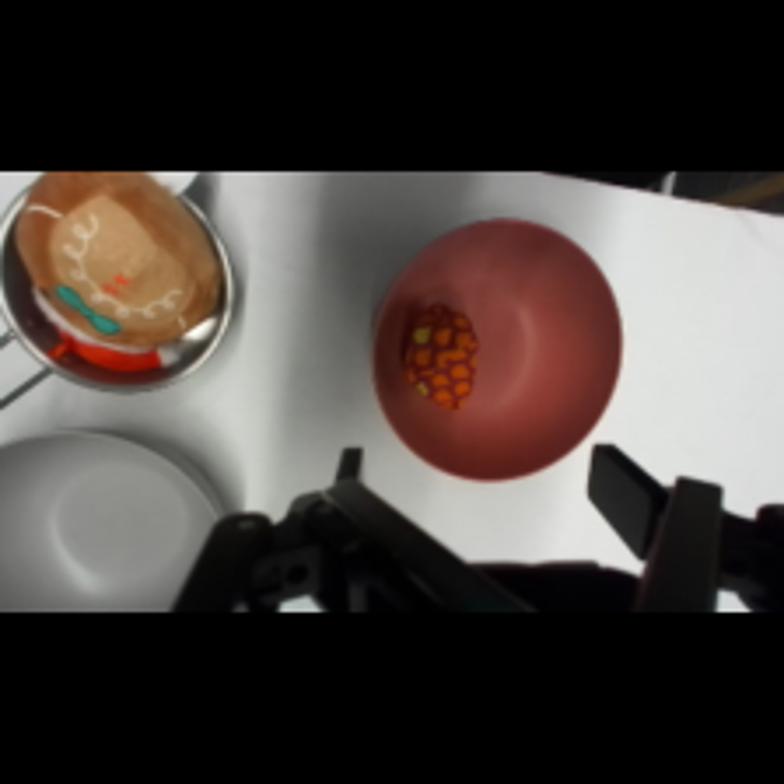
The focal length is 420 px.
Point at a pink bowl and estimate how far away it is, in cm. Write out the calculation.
Position in the image: (579, 288)
Opposite edges: (498, 222), (498, 477)
Apparent size = 477 − 222 = 255 px
Real size ≈ 17.4 cm
Depth = focal length × real size / apparent size = 420 × 17.4 / 255 = 28.7 cm
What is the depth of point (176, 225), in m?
0.228
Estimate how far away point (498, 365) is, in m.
0.343
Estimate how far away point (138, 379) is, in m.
0.269
